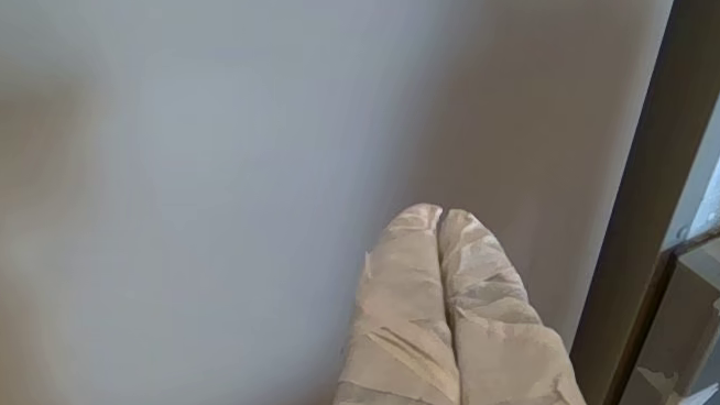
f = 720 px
Of the spot at column 666, row 78 and the spot at column 139, row 54, the one nearer the lens is the spot at column 139, row 54.
The estimated depth of the spot at column 11, row 62 from the camera is 264 mm.
The range from the camera to the spot at column 535, row 196 is 459 mm.
Looking through the camera, the spot at column 74, row 356 is about 363 mm away.
The distance between the lens and the spot at column 524, row 237 is 482 mm.
Relative to the camera, the spot at column 229, row 329 sits at a depth of 402 mm.
The spot at column 229, row 329 and the spot at column 11, row 62 are 190 mm apart.
